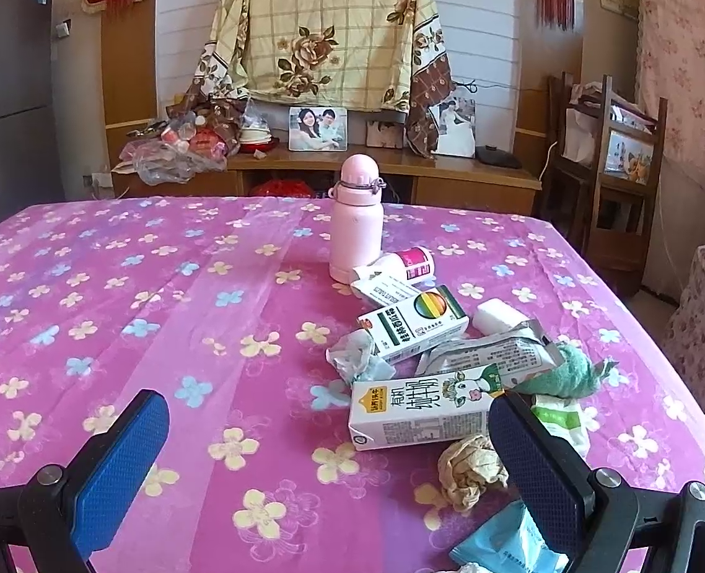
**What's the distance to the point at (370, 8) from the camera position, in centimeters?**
Roughly 128.6 cm.

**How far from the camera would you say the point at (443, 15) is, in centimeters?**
Roughly 140.2 cm.

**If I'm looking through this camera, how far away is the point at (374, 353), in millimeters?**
Roughly 353 mm.

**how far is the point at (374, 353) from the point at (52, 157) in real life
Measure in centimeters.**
Roughly 198.7 cm.

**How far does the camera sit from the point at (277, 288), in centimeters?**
Roughly 50.0 cm.

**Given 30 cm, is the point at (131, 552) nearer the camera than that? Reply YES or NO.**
YES.

